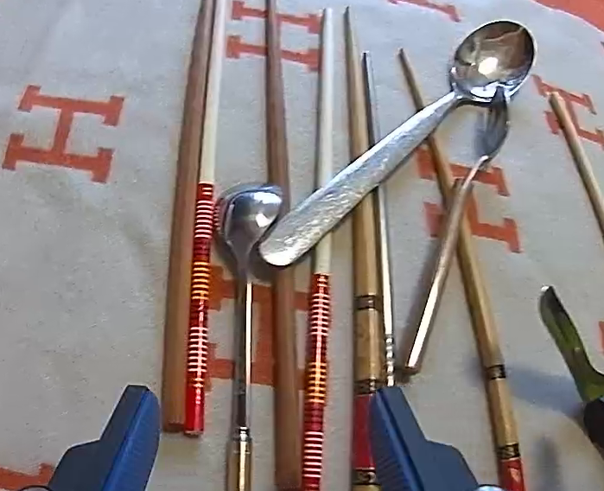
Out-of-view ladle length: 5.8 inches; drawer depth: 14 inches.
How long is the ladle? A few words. 5.8 inches
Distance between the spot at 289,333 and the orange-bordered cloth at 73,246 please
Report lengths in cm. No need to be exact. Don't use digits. Eight centimetres
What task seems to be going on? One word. Sorting
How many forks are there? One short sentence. There is one fork.
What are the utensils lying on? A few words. a cloth with letter H's
